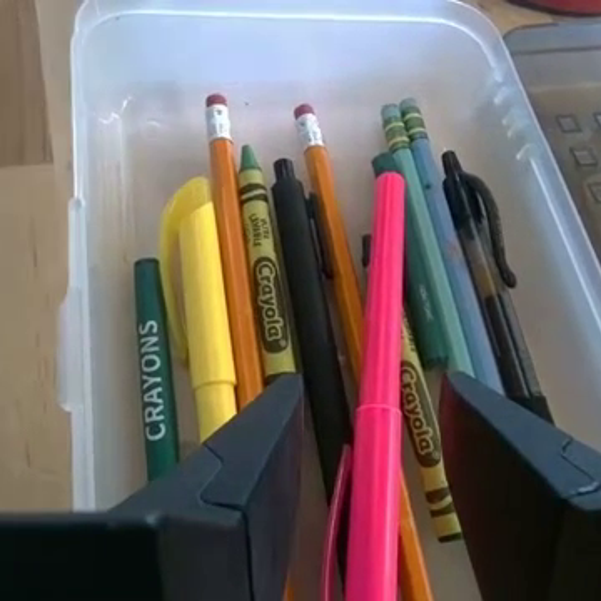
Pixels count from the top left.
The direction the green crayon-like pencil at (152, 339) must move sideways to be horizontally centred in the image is right.
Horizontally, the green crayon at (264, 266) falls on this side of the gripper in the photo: left
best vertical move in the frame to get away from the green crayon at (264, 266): down
